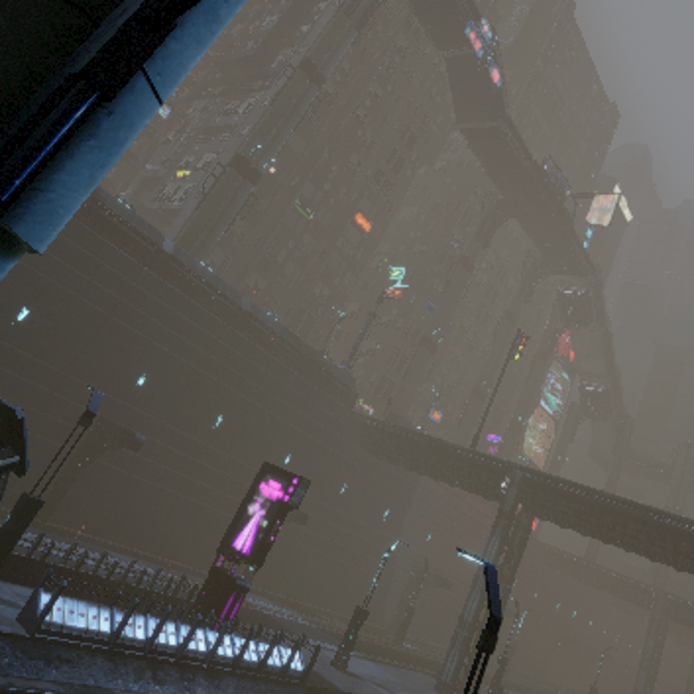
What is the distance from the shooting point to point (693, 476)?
7503cm

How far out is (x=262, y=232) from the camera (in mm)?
50549

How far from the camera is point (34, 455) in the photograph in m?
32.2

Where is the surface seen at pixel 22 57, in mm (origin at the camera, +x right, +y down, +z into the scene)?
(-1262, -1160, 2573)

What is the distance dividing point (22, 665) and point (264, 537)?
8044mm

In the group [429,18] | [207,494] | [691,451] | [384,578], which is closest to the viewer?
[207,494]

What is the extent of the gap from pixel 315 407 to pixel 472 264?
2497cm

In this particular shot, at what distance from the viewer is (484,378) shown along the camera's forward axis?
6470cm

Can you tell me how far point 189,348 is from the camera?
1428 inches

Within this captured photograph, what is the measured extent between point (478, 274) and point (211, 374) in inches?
1710

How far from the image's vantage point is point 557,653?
250ft

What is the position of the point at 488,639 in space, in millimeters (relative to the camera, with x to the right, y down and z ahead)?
(2014, 3908, 9109)

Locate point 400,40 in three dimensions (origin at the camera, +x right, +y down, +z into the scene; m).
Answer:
(5.00, -29.12, 55.84)

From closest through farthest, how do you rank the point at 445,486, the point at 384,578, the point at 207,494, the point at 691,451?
the point at 207,494, the point at 384,578, the point at 445,486, the point at 691,451

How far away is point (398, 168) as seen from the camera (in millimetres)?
58787

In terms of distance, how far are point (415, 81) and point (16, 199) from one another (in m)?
63.4

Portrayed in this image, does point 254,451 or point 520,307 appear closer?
point 254,451

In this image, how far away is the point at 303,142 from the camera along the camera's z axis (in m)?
52.6

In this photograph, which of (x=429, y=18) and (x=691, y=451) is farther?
(x=691, y=451)

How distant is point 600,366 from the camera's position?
73.2 metres

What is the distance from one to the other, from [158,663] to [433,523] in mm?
37042

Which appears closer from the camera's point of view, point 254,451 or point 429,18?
point 254,451

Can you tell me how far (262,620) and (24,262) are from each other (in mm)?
19860
